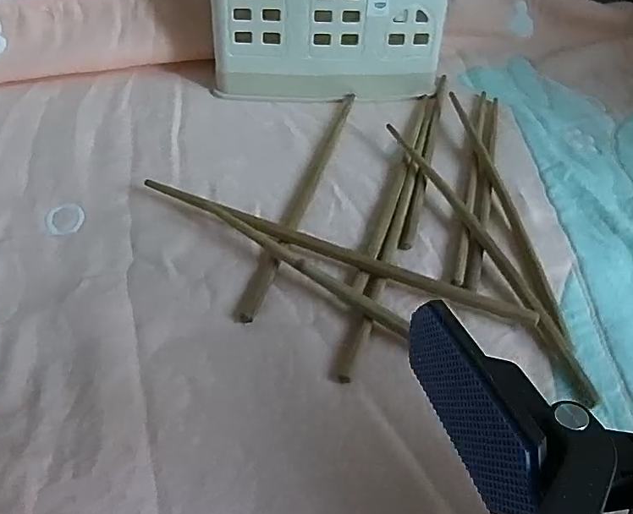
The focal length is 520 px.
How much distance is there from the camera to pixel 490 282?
0.919 feet

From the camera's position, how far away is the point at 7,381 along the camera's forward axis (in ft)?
0.676

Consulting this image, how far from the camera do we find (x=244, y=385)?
22.5cm

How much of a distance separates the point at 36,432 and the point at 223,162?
0.697ft

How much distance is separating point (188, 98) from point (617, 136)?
1.252ft

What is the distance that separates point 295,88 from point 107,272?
0.223 metres

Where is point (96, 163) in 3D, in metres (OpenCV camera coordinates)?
(-0.149, -0.062, 0.328)

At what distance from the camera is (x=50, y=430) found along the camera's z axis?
19.4cm

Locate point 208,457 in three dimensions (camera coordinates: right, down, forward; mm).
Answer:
(-39, 83, 199)

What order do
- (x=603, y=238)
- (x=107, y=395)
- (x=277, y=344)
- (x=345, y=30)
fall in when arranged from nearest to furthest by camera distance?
(x=107, y=395)
(x=277, y=344)
(x=603, y=238)
(x=345, y=30)

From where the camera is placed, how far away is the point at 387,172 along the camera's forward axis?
345 millimetres

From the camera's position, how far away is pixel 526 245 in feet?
0.964

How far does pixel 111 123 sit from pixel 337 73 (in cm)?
18.3

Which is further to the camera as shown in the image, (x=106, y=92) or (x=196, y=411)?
(x=106, y=92)

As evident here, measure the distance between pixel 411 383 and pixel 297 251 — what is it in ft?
0.323

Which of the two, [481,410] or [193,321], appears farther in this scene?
[193,321]

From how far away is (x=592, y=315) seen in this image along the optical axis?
26.8 centimetres

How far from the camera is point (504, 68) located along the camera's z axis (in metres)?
0.490

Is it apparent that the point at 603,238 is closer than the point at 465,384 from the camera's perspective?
No

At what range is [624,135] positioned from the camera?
0.409m

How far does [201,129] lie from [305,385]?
220mm

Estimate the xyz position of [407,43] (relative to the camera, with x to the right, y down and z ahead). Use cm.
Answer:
(7.9, -16.6, 39.0)

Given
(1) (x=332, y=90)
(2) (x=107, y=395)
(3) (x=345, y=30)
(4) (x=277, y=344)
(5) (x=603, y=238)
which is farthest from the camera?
(1) (x=332, y=90)
